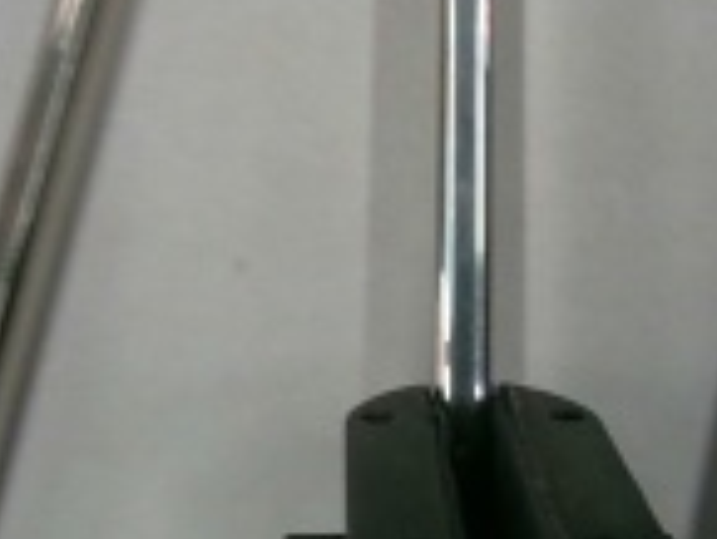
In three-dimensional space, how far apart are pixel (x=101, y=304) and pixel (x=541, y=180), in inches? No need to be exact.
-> 2 inches.
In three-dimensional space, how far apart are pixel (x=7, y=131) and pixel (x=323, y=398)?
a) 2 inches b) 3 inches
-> a) 2 inches
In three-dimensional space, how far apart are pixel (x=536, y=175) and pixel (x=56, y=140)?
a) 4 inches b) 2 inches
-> b) 2 inches
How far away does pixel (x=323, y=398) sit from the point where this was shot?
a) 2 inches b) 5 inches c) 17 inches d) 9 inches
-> b) 5 inches
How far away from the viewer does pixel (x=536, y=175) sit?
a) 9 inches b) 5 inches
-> b) 5 inches
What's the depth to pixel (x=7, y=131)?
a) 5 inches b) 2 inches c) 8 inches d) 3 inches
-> a) 5 inches
